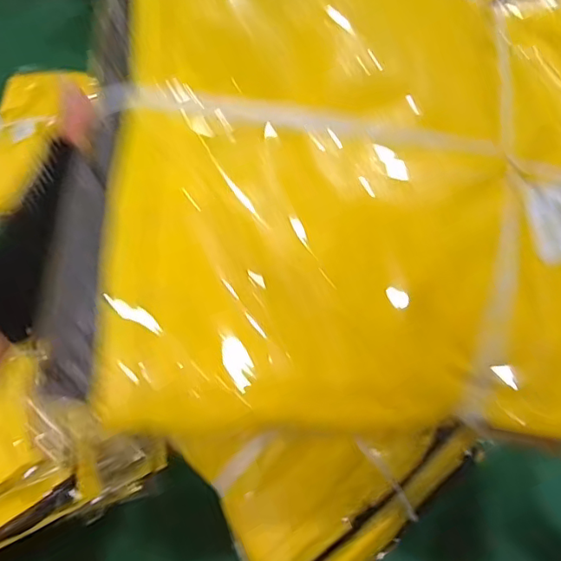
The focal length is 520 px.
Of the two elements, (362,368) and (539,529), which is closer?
(362,368)

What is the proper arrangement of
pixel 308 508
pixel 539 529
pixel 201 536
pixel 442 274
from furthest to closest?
pixel 201 536
pixel 539 529
pixel 308 508
pixel 442 274

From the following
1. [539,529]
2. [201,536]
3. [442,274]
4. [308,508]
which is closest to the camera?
[442,274]

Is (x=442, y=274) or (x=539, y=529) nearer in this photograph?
(x=442, y=274)

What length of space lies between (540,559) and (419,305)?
52.3 cm

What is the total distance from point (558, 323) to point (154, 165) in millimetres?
204

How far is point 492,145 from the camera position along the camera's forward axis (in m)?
0.23

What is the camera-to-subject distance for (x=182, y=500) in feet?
2.30

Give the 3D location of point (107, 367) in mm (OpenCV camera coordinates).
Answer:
(-74, 36, 257)

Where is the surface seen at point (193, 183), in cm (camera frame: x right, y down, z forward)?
(-3.7, -4.5, 24.2)

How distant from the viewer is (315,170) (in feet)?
0.78

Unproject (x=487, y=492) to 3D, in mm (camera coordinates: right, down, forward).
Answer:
(245, 243, 617)

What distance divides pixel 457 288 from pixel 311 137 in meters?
0.10

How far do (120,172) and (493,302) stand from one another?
0.605ft

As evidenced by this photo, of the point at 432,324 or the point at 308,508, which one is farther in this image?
the point at 308,508

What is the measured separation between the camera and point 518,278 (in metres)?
0.24

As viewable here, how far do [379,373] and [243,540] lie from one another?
0.34 m

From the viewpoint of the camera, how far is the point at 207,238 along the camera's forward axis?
23.7cm

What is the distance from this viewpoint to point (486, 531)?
614mm

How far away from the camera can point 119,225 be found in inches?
9.83

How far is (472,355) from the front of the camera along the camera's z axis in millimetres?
249

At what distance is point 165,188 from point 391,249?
106mm

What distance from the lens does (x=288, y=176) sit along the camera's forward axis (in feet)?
0.78
